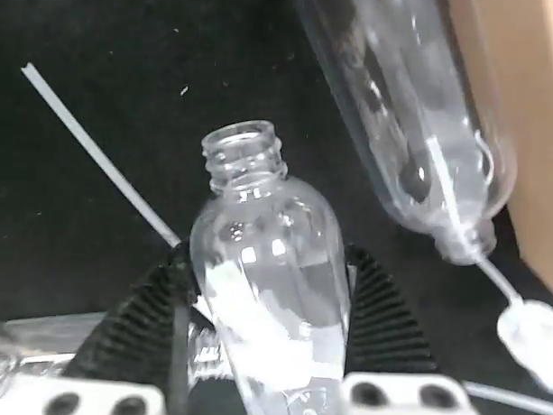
Which is closer to where the photo was taken from, point (386, 285) or point (79, 327)?
Answer: point (386, 285)
Which is closer to where the photo was taken from, point (502, 323) or point (96, 87)?
Answer: point (96, 87)
Give me the depth of point (4, 13). [centimetres] Roughly is fine. Don't use digits.
Answer: fourteen centimetres
What's the z-distance of point (2, 82) from the camera in centimetres? Roughly is fine. Don't use digits.
Answer: fourteen centimetres
Measure the straight-line distance from point (238, 122) to point (79, 327). [centimetres] Roughly is fine. Don't use digits.
Answer: eleven centimetres
how far away is point (238, 122) from the camera in this shot
[centimetres] Roughly is fine. Don't use digits.
Answer: fifteen centimetres
Give an estimate of the distance between point (4, 13) and point (502, 323). [centimetres] Roughly is fine. Don't use digits.
Answer: twenty-three centimetres
